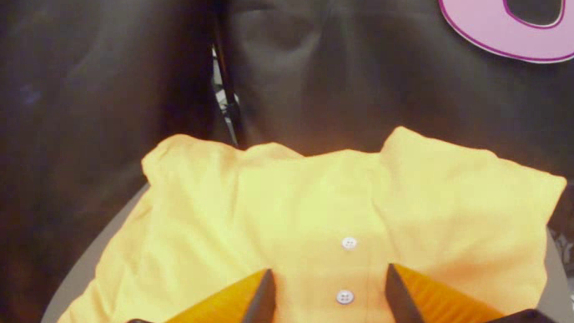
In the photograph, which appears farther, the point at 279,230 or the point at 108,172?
the point at 108,172

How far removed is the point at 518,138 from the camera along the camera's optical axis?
0.33 meters

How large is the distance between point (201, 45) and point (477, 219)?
399mm

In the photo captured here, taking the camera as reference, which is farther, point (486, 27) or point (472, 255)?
point (486, 27)

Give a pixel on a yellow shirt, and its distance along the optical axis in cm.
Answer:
(327, 226), 15.4 cm

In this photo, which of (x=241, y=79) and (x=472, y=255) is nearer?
(x=472, y=255)

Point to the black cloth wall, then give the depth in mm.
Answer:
(127, 18), 241 mm

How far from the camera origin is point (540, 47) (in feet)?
0.73

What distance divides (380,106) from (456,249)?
1.083ft

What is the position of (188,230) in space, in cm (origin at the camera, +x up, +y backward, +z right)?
(-5.0, -16.3, -6.4)

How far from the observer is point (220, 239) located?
6.32 inches

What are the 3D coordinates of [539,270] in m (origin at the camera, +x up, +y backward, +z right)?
(-0.067, -0.084, 0.126)

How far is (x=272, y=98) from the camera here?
0.43 meters

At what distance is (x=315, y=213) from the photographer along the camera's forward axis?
0.16 meters

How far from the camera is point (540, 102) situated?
0.28 meters

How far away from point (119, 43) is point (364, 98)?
361 mm

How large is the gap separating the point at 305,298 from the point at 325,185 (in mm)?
84

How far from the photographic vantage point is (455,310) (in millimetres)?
73

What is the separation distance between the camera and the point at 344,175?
0.596ft

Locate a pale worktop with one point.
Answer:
(81, 280)
